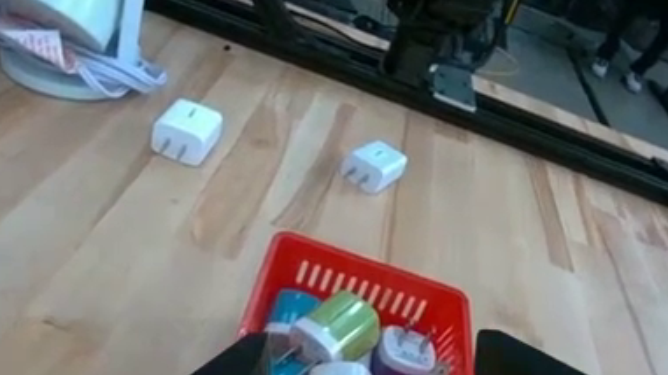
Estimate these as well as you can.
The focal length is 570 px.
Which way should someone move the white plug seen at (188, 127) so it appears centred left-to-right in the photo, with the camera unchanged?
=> right
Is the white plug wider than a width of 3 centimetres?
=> Yes.
